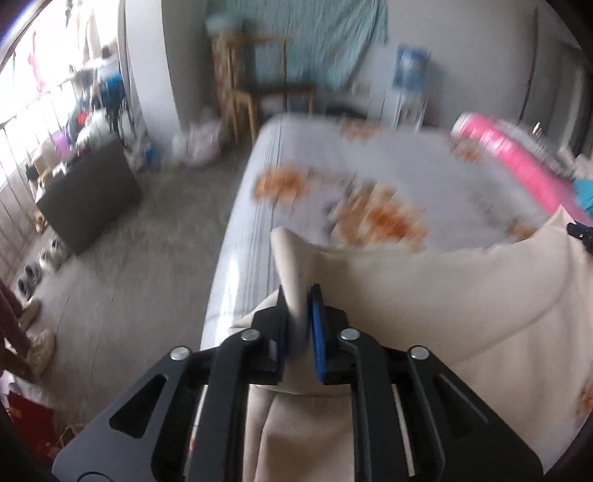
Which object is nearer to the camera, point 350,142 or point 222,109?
point 350,142

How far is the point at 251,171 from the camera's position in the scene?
1.112 feet

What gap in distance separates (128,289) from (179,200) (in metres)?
0.514

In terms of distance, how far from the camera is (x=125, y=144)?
4.088ft

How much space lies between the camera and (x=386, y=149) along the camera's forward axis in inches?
15.13

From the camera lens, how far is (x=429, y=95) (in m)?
1.429

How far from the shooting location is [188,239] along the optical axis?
86.5cm

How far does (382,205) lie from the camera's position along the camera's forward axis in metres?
0.272

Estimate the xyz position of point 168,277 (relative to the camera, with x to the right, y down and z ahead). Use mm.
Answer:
(-485, 155, 745)

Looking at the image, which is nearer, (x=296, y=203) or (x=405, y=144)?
(x=296, y=203)

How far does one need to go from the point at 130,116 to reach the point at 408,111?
6.819 ft

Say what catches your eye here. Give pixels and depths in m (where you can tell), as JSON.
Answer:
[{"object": "bed", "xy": [371, 167], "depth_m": 0.335}, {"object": "wooden chair", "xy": [259, 89], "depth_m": 0.989}, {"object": "large beige knit garment", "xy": [445, 297], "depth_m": 0.156}, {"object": "dark box", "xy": [89, 193]}]

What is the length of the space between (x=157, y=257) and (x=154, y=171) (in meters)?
0.750

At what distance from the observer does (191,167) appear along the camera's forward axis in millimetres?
1230

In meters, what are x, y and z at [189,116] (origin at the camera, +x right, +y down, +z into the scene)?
(-0.708, -0.782, 1.222)

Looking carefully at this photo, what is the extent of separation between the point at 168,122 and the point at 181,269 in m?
1.000

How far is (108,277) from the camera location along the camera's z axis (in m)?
0.720

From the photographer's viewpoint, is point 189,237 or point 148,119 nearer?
point 189,237
